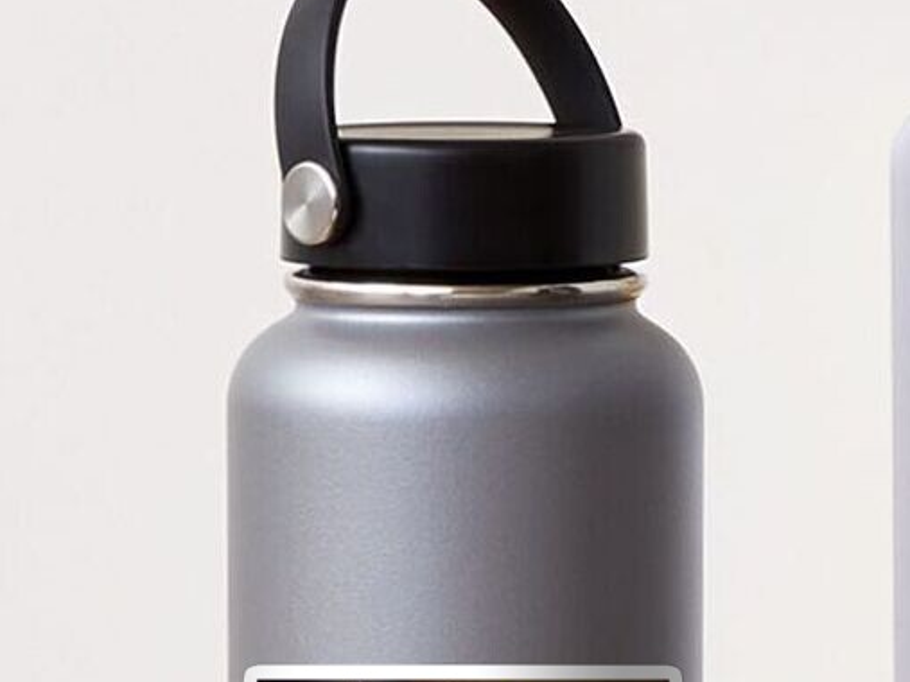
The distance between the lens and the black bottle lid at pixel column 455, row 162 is 87.1 cm.
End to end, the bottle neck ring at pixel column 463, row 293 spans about 6.6 cm.
